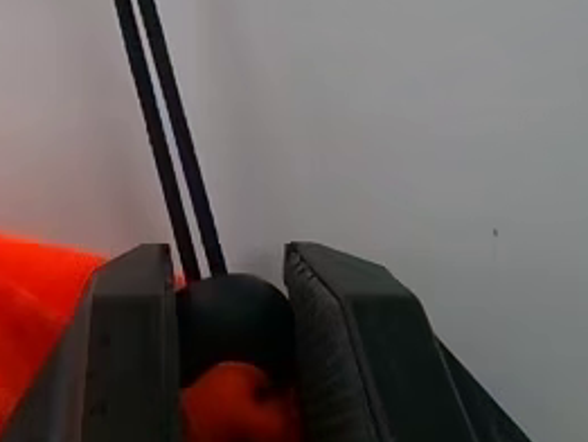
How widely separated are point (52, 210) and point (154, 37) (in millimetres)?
28

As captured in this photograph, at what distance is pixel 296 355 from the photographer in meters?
0.09

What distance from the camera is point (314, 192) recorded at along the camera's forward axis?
0.11m

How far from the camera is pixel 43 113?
10.8cm

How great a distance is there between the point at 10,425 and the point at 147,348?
1.3 cm

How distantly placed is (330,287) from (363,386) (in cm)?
1.4

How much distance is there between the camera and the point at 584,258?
4.27 inches

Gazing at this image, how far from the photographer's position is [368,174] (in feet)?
0.36

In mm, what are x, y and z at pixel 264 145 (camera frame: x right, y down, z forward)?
(-4, -9, 111)

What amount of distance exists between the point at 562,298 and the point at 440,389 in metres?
0.04

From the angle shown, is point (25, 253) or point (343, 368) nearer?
point (343, 368)

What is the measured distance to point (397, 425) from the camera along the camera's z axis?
0.227 feet

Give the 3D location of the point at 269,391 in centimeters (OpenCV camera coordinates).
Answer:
(-0.3, 1.8, 9.4)

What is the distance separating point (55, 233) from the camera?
0.10m

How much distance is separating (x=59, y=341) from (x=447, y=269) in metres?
0.05

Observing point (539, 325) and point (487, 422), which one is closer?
point (487, 422)

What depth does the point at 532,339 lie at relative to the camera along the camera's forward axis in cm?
10.3

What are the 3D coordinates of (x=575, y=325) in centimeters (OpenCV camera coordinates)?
(3.0, 1.1, 10.4)

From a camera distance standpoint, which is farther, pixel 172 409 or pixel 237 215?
pixel 237 215

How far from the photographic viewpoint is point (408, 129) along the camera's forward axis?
0.371 feet

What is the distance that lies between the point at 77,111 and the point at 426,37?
46mm
